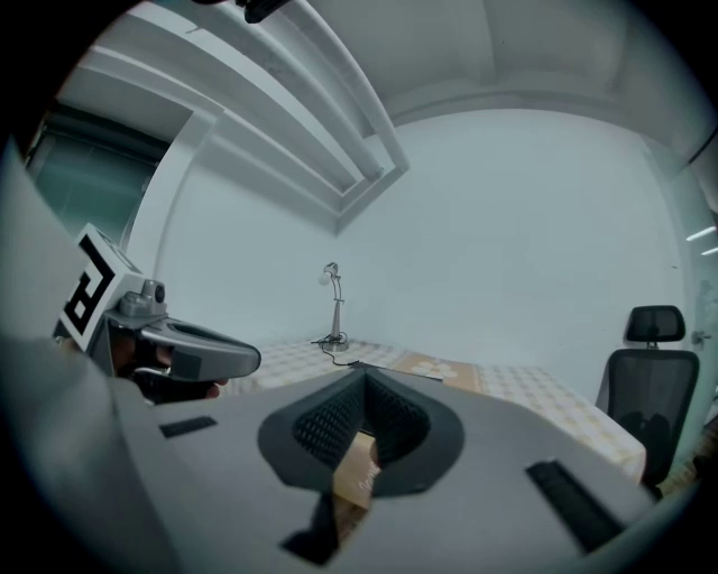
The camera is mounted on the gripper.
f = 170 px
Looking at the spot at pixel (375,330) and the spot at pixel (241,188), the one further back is the spot at pixel (375,330).
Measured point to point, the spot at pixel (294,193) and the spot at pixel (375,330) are 92.5 cm apart.
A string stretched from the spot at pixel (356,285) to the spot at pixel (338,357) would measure 46.7 cm.
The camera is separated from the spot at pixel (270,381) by 40.1 cm.
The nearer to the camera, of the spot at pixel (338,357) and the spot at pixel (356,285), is the spot at pixel (338,357).
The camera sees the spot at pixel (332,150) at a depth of 95.8 cm.
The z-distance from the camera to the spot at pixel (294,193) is 87.6 cm.
